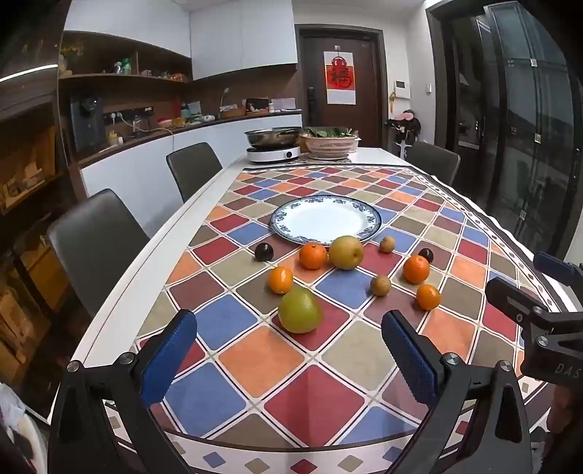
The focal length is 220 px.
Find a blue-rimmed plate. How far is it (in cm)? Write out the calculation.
Position in the image: (323, 218)
Opposite edges: (270, 220), (381, 220)
Size in pixels = 381 − 270 = 111 px
Real size ≈ 21.7 cm
Distance = focal length × real size ÷ size in pixels = 220 × 21.7 ÷ 111 = 43.0 cm
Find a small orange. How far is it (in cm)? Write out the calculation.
Position in the image: (312, 252)
Opposite edges: (298, 255), (327, 255)
Size in pixels = 327 − 298 = 29 px
Real size ≈ 4.0 cm
Distance = focal length × real size ÷ size in pixels = 220 × 4.0 ÷ 29 = 30.3 cm
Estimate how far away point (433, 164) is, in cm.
77.5
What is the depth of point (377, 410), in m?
0.150
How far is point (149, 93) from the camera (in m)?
1.318
